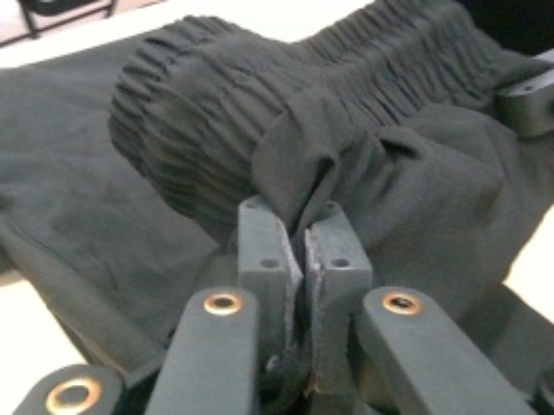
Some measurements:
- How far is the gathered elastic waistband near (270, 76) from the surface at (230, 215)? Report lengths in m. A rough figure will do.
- Best guess: 0.04 meters.
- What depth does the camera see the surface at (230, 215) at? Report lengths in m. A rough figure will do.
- Roughly 0.13 meters.
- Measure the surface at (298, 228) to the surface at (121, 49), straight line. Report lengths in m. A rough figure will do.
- About 0.36 meters, straight-line.
